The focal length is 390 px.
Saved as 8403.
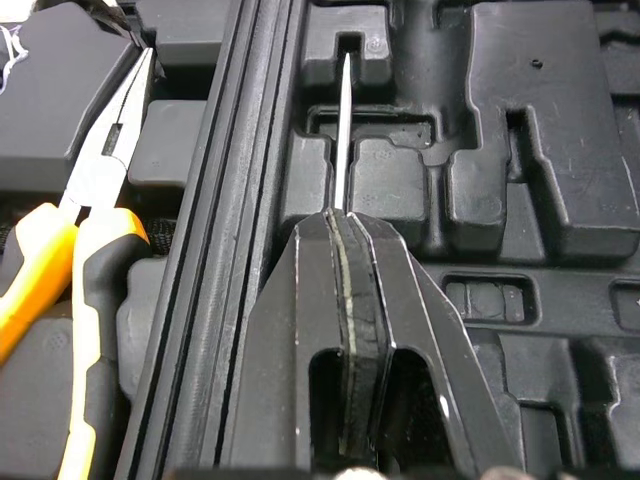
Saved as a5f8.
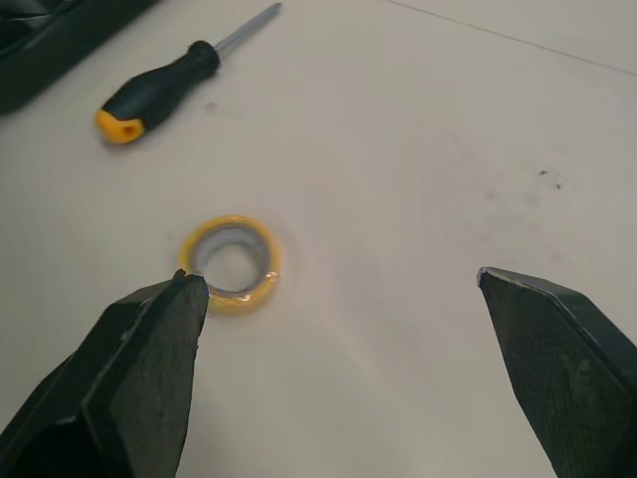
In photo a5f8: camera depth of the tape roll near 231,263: 17.0 cm
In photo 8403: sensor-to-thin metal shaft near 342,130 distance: 12.1 cm
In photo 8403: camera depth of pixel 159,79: 14.2 cm
